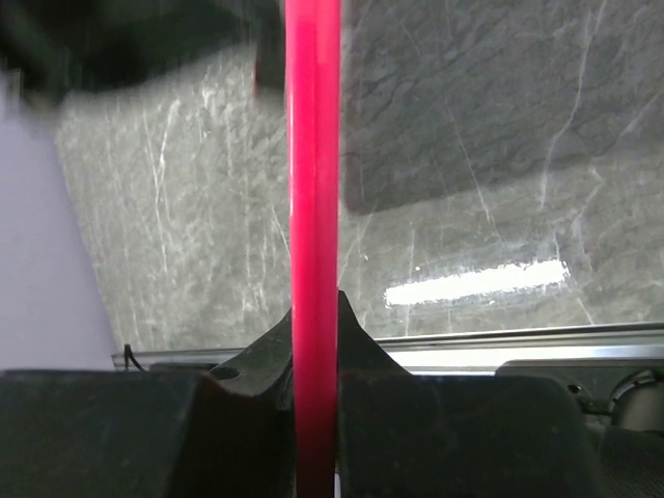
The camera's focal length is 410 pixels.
* **closest between the red bar seen at [312, 208] and point [119, 266]:** red bar seen at [312, 208]
* **point [583, 80] depth estimate (millimetres):** 228
* **estimated depth of point [504, 137] (millimetres):** 261
